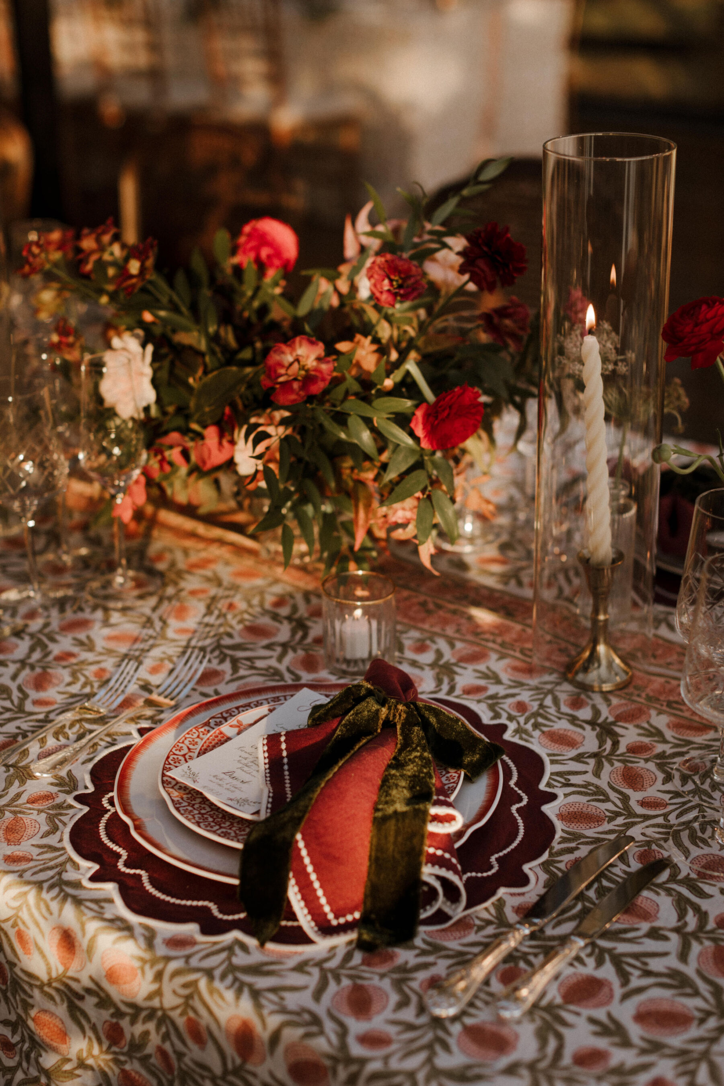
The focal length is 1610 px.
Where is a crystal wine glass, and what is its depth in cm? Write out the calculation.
Pixel: (113, 456)
Endpoints: (106, 352), (124, 604)
Size in pixels = √((124 - 106)² + (604 - 352)²) = 253 px
Actual size ≈ 21.7 cm
Depth = focal length · actual size / size in pixels = 1610 · 21.7 / 253 = 138.1 cm
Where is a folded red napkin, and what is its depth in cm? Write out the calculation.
Pixel: (354, 815)
Endpoints: (311, 936), (415, 689)
Size in pixels = √((415 - 311)² + (936 - 689)²) = 268 px
Actual size ≈ 17.1 cm
Depth = focal length · actual size / size in pixels = 1610 · 17.1 / 268 = 102.7 cm
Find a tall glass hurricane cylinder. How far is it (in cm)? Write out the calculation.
Pixel: (630, 345)
Endpoints: (564, 663), (612, 132)
Size in pixels = √((612 - 564)² + (663 - 132)²) = 533 px
Actual size ≈ 40.3 cm
Depth = focal length · actual size / size in pixels = 1610 · 40.3 / 533 = 121.7 cm
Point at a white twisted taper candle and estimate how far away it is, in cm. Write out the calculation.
Pixel: (596, 449)
Endpoints: (589, 305), (600, 564)
Size in pixels = √((600 - 589)² + (564 - 305)²) = 259 px
Actual size ≈ 19.2 cm
Depth = focal length · actual size / size in pixels = 1610 · 19.2 / 259 = 119.4 cm
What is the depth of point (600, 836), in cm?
109.0
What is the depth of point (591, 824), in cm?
110.2
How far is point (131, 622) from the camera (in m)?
1.39
